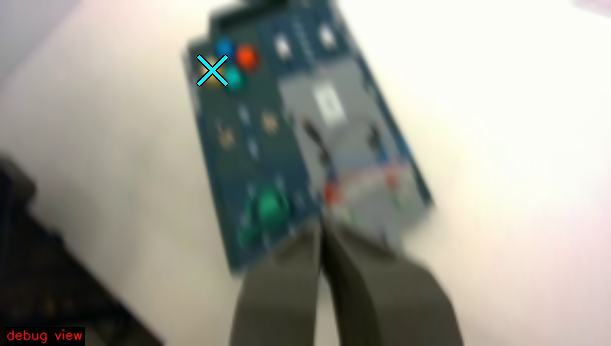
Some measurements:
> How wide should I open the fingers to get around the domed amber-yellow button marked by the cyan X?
~31 millimeters
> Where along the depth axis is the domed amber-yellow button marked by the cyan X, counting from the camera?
~387 millimeters
